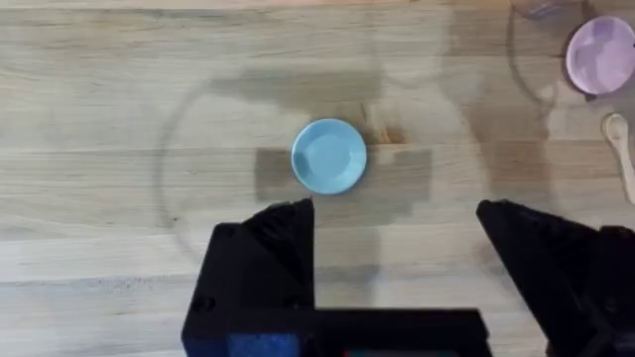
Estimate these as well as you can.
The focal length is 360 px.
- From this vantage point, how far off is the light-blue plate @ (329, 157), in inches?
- 15.2 inches
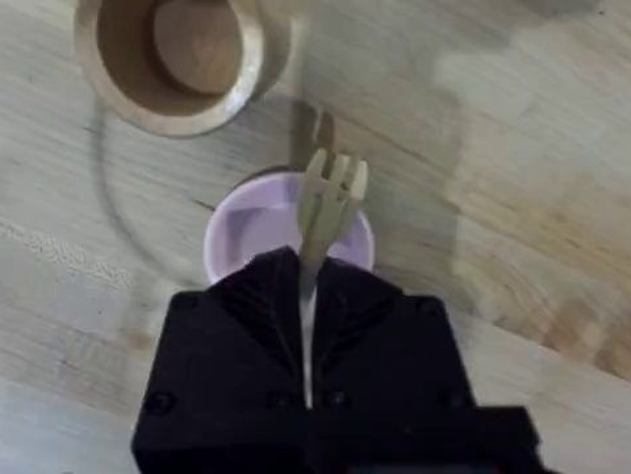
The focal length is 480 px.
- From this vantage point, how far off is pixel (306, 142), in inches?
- 8.5 inches
